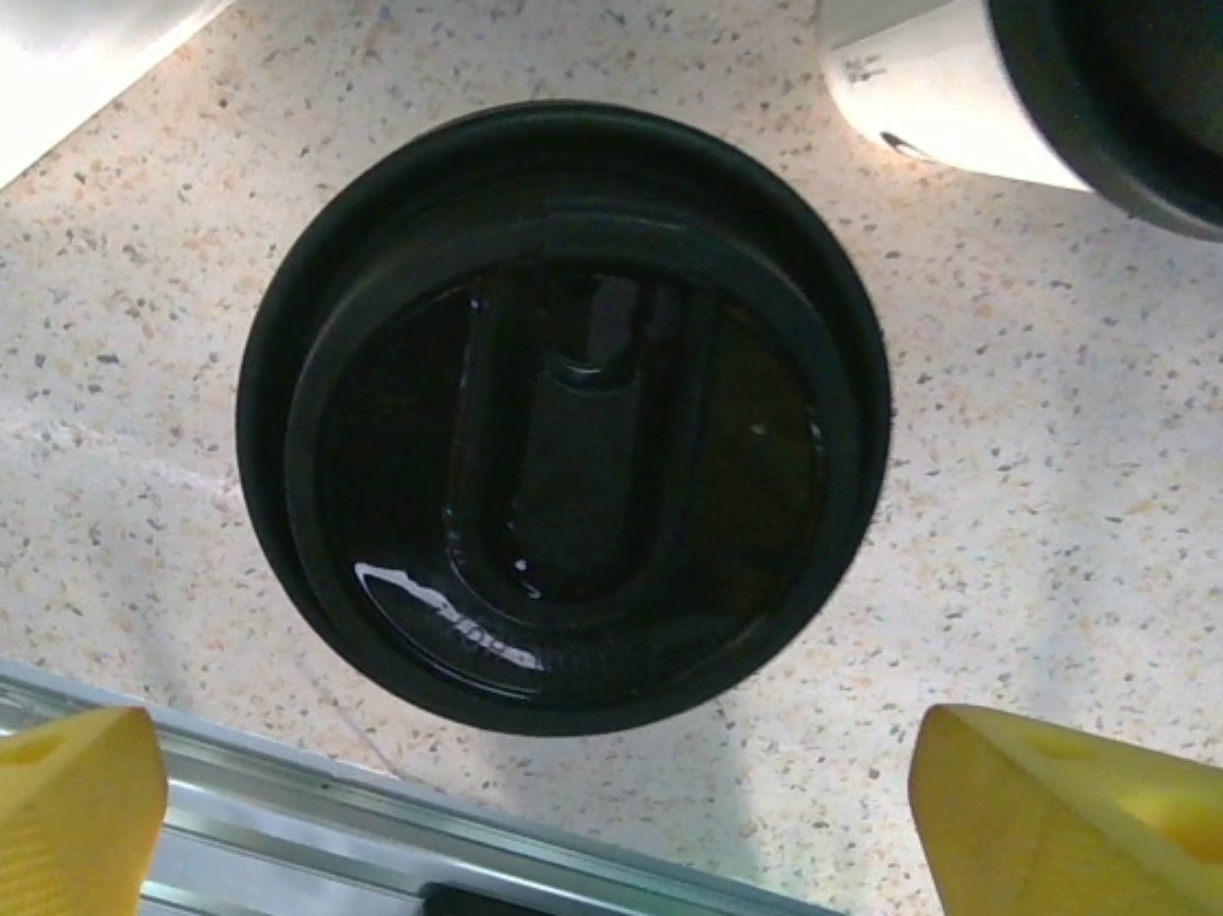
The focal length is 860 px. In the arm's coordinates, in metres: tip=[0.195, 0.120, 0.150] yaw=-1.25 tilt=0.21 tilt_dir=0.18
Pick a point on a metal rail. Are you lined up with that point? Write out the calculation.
Metal rail: at (259, 776)
Spot straight below the gripper: (532, 659)
Offset right in the image ≈ -0.079 m
Offset up in the image ≈ -0.108 m
Image right, in the arm's axes = (cos(yaw), sin(yaw)) = (cos(-1.25), sin(-1.25)) = (0.315, -0.949)
Image up, in the arm's axes = (-sin(yaw), cos(yaw)) = (0.949, 0.315)
Move = offset right × image right + offset up × image up = -0.079 × (0.315, -0.949) + (-0.108) × (0.949, 0.315) = (-0.127, 0.041) m
Target = tip + move = (0.195, 0.120) + (-0.127, 0.041) = (0.068, 0.161) m
Distance to move = √((-0.127)² + 0.041²) = 0.133 m
Lined up (within 0.02 m)? 0.133 ≥ 0.02, so no
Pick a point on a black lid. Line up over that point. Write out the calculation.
Black lid: at (1048, 53)
Spot straight below the gripper: (532, 659)
Offset right in the image ≈ 0.064 m
Offset up in the image ≈ 0.076 m
Image right, in the arm's axes = (cos(yaw), sin(yaw)) = (cos(-1.25), sin(-1.25)) = (0.315, -0.949)
Image up, in the arm's axes = (-sin(yaw), cos(yaw)) = (0.949, 0.315)
Move = offset right × image right + offset up × image up = 0.064 × (0.315, -0.949) + 0.076 × (0.949, 0.315) = (0.092, -0.037) m
Target = tip + move = (0.195, 0.120) + (0.092, -0.037) = (0.287, 0.083) m
Distance to move = √(0.092² + (-0.037)²) = 0.099 m
Lined up before the move (within 0.02 m)? 0.099 ≥ 0.02, so no
